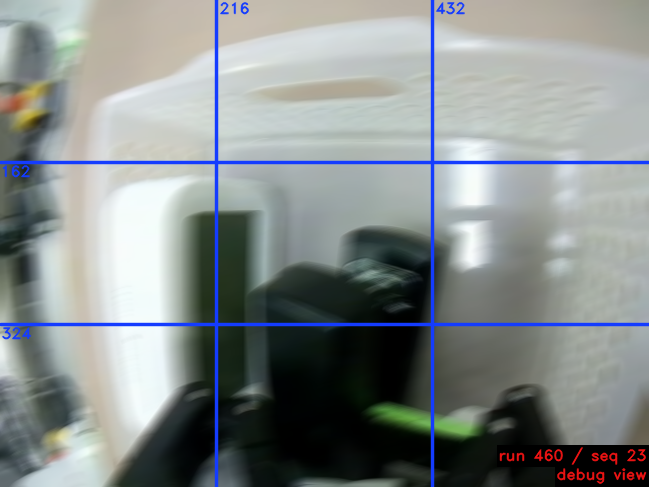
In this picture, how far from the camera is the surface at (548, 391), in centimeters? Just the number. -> 13.2
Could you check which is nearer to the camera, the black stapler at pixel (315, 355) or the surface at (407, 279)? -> black stapler at pixel (315, 355)
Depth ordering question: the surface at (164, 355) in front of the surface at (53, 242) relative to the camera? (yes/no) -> Yes
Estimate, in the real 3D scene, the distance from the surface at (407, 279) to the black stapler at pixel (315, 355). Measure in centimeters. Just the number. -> 4.1
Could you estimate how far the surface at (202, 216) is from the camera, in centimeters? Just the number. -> 14.5
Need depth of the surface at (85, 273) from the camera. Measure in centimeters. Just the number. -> 29.9
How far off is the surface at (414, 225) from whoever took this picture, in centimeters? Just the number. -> 15.6
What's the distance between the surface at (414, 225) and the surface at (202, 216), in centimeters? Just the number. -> 8.9
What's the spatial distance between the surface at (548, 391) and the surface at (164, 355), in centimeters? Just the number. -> 16.4
